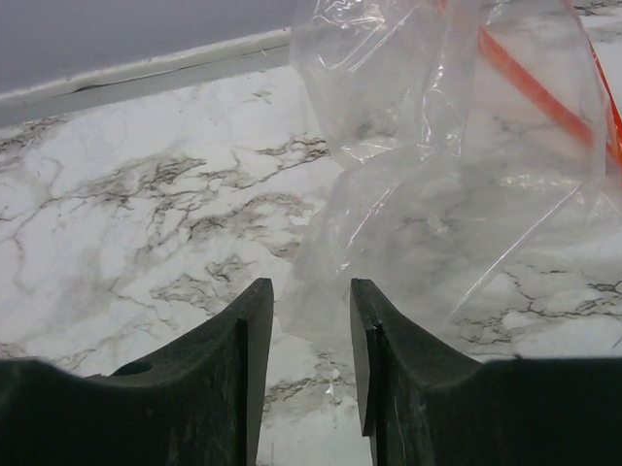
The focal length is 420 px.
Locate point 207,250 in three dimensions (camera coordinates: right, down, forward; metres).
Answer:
(-0.069, 0.012, 0.287)

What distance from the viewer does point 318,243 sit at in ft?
0.89

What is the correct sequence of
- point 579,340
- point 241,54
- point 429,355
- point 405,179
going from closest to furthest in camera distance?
1. point 429,355
2. point 579,340
3. point 405,179
4. point 241,54

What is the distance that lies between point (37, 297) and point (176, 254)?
10.8 cm

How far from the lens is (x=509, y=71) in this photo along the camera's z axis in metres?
0.28

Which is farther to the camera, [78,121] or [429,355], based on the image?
[78,121]

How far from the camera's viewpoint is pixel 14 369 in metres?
0.04

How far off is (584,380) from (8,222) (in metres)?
0.40

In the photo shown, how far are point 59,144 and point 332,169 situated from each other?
0.23m

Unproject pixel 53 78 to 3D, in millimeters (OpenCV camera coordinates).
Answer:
(-226, -136, 379)

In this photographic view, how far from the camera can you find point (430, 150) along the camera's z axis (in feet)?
0.89

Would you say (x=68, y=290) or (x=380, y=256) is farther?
(x=68, y=290)

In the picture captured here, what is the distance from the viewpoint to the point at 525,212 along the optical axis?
0.25m

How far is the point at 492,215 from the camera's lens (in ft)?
0.83

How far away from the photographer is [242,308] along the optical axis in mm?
112

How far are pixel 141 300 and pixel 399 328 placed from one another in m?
0.23

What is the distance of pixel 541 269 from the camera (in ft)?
0.77
